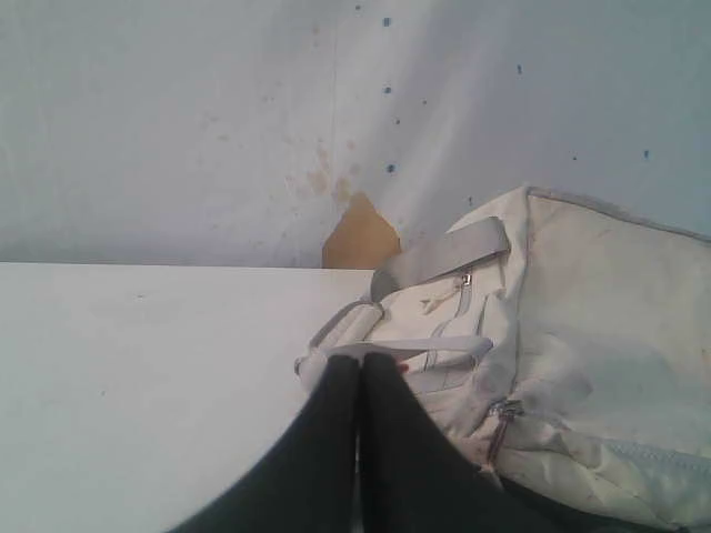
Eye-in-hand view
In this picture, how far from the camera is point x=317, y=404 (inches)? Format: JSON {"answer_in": 3.6}
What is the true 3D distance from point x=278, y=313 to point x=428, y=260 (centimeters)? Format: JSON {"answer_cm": 18.9}
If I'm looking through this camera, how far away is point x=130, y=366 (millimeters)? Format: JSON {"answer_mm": 532}
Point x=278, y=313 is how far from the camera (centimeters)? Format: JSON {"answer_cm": 64.2}
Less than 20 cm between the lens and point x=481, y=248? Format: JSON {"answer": false}
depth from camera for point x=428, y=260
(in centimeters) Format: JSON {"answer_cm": 58.7}
